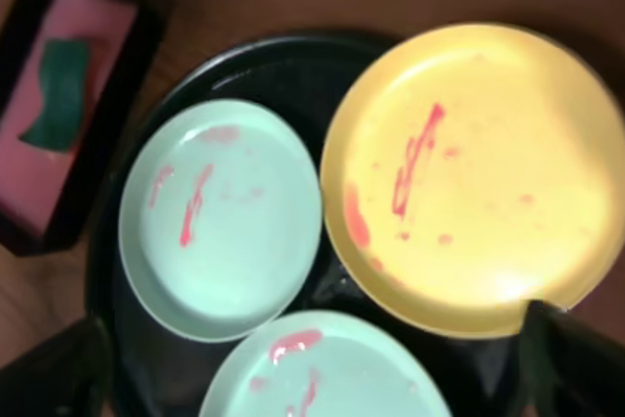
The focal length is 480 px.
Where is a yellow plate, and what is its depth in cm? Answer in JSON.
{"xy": [478, 163], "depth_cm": 29.4}
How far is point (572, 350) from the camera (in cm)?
7.7
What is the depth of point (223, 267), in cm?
38.3
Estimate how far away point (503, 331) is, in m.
0.27
